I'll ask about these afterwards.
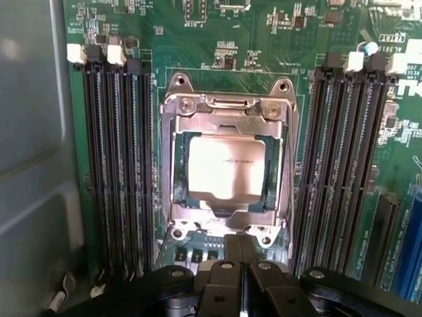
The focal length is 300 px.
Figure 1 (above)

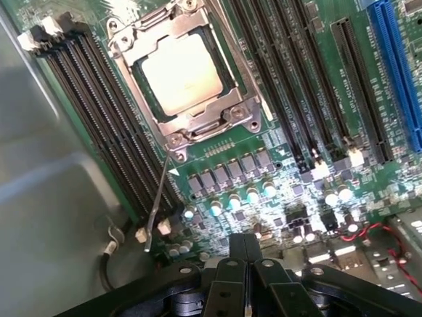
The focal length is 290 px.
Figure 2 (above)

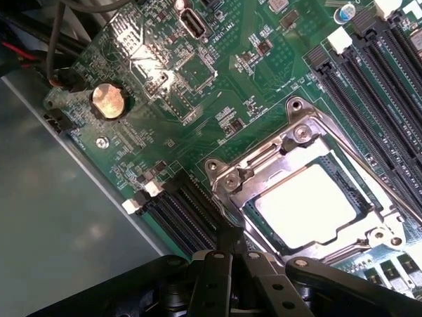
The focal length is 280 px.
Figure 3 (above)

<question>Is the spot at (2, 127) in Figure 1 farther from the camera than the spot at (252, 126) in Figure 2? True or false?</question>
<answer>false</answer>
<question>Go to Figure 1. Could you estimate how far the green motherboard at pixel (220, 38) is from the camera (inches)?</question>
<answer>6.2 in</answer>
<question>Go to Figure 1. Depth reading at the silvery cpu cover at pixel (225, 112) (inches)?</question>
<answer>6.4 in</answer>
